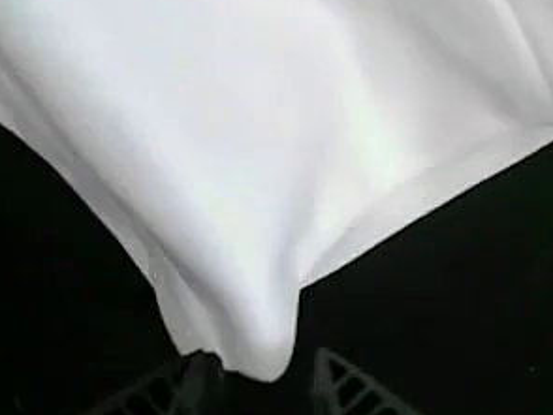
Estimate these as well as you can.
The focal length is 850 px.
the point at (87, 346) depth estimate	17.9 centimeters
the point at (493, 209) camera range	15.7 centimeters
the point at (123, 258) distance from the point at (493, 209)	7.2 centimeters
